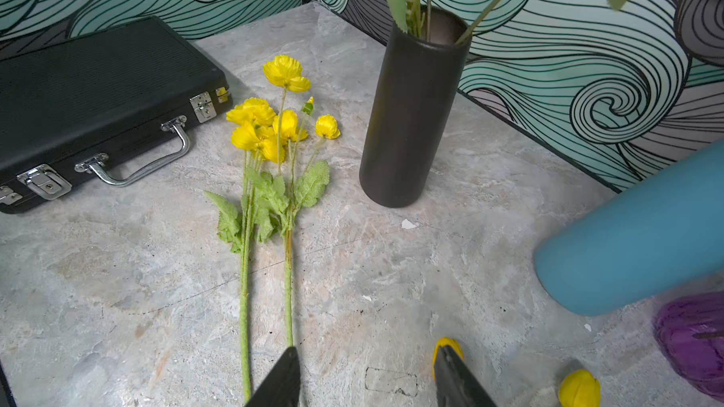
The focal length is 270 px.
**After turning this image a quarter turn counterclockwise, is the black vase above or below the yellow bloom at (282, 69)?
Options: above | below**
above

**With only leftward moves allowed in the camera's view, which of the yellow bloom or the black vase should be moved to close the gap between them?
Options: the black vase | the yellow bloom**
the black vase

**Does the black vase miss out on being the more distant of it and the yellow bloom from the lens?
Options: yes | no**
yes

